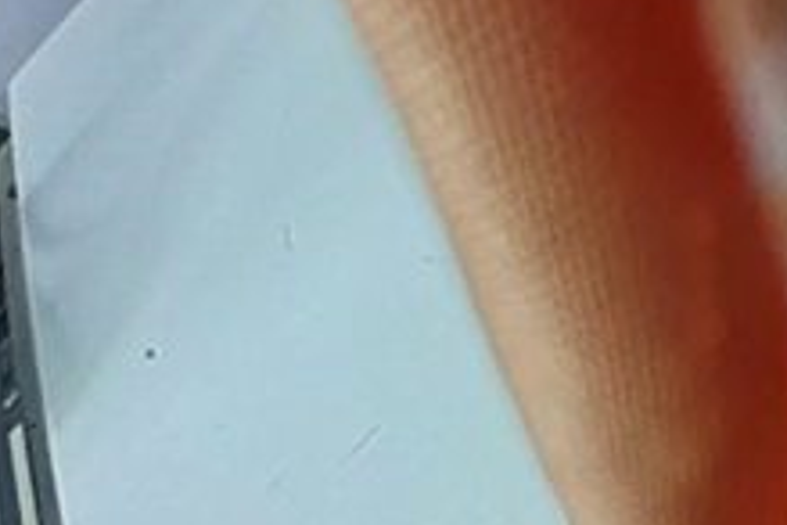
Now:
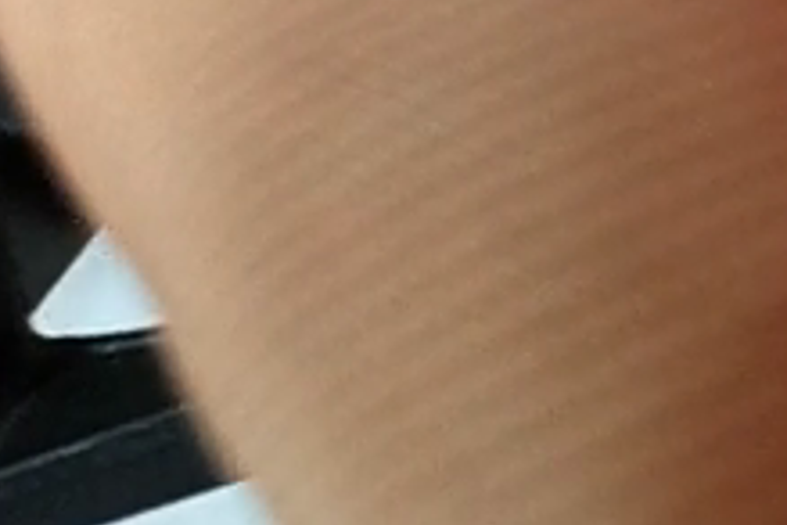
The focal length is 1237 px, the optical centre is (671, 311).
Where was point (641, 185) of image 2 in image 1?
moved
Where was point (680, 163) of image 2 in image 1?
moved
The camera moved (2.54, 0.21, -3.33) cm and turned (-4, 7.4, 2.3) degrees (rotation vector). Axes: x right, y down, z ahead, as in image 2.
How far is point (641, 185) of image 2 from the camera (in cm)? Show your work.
In image 1: it moved, so can't triangulate
Estimated depth ≈ 4.6 cm
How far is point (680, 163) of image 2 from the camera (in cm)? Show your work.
In image 1: it moved, so can't triangulate
Estimated depth ≈ 4.6 cm
